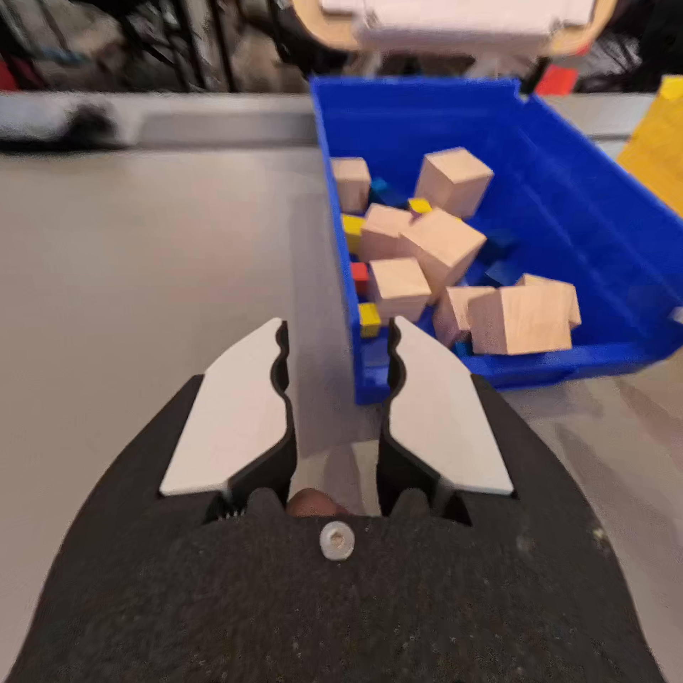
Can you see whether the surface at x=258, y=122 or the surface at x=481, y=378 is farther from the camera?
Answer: surface at x=258, y=122
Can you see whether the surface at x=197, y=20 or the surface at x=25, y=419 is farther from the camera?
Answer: surface at x=197, y=20
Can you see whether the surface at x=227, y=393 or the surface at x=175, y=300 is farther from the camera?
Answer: surface at x=175, y=300
